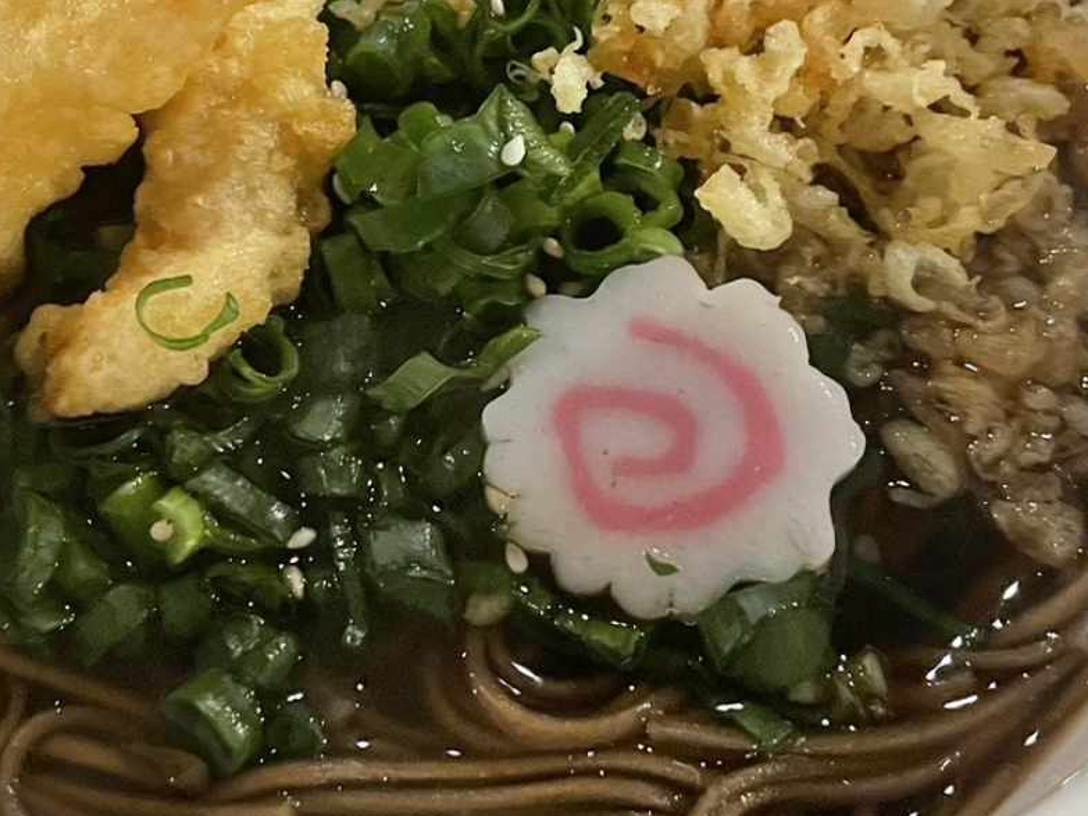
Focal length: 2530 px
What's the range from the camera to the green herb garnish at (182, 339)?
27.0 cm.
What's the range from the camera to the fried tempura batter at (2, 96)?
27.2 cm.
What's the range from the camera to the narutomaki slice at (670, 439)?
27.7 cm.
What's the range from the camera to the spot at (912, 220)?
29.6 cm.
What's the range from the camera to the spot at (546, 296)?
28.6 cm.
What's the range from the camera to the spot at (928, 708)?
27.4 cm.
